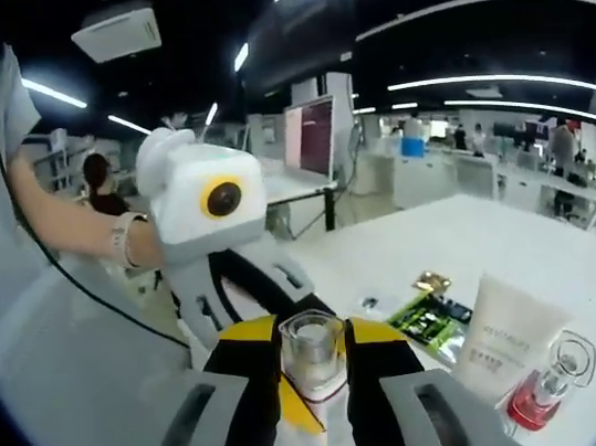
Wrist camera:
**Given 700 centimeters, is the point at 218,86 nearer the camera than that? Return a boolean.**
True

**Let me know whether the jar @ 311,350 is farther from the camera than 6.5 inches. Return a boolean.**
False

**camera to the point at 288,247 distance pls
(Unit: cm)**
58.9 centimeters or so.

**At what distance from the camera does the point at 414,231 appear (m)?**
Estimated at 0.604 meters.

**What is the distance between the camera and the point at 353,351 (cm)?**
8.3 centimeters, roughly.

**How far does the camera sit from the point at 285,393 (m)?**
It's roughly 0.093 meters from the lens.

